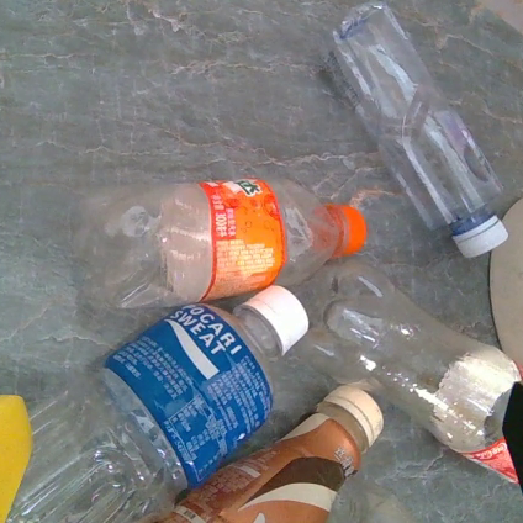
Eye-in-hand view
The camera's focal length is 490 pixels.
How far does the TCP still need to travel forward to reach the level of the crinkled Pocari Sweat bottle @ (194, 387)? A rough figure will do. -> 7 cm
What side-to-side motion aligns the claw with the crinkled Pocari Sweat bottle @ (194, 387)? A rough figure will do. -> Left: 3 cm
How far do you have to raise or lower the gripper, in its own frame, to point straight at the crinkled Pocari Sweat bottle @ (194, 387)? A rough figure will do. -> Down: 6 cm
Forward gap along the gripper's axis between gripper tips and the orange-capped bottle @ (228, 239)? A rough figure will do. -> 12 cm
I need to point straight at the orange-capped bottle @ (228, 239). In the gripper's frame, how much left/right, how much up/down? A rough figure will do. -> Left: 2 cm; down: 3 cm
